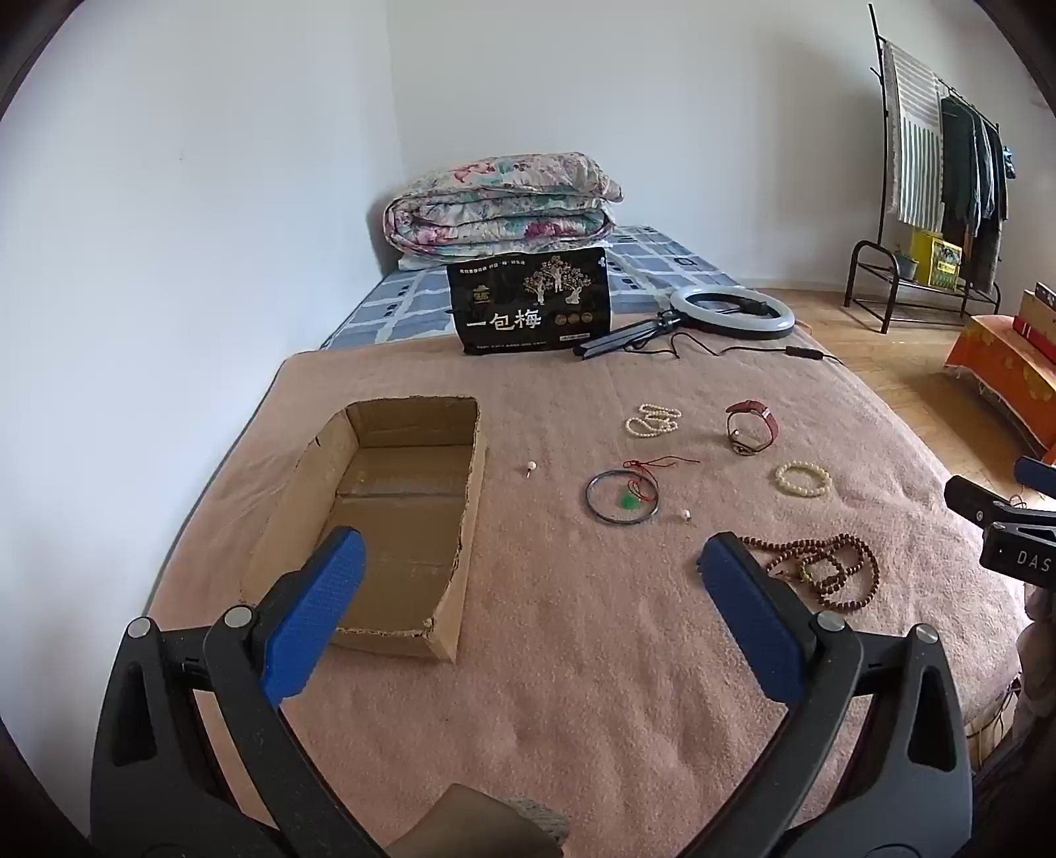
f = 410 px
I'd like to know the width of the black snack bag. Answer in meters. Digits only.
Answer:
0.149
the depth at the black snack bag, in meters? Digits only.
Answer:
0.594
I'd like the real length of the black snack bag, please. Answer in meters. Digits only.
Answer:
0.237
